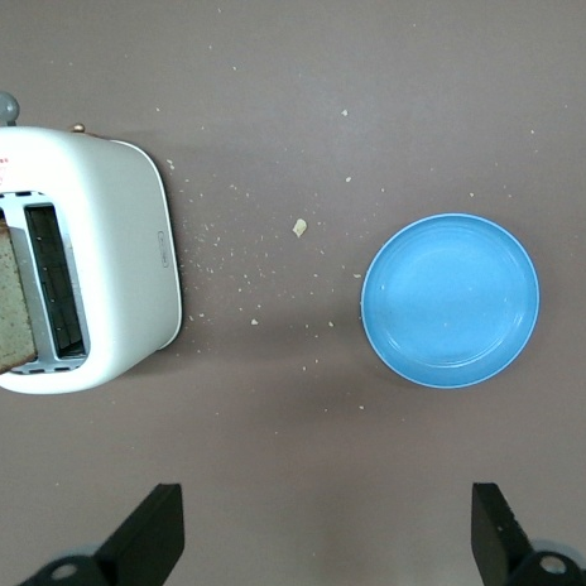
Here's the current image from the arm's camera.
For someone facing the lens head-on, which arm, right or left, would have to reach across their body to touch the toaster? left
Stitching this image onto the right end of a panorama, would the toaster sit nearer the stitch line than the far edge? yes
